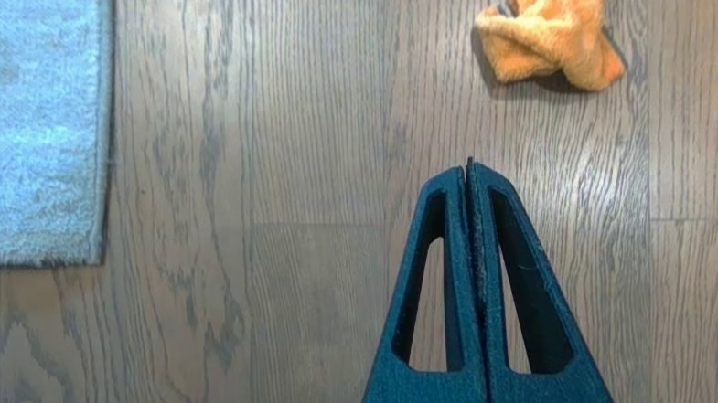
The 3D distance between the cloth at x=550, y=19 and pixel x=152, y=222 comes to 413 mm.
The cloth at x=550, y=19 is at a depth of 483 mm.
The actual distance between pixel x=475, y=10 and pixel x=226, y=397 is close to 440 mm.
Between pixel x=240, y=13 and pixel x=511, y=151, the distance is 295 mm.
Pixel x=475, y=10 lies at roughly 556 mm from the camera.
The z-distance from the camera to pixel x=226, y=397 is 571 mm.
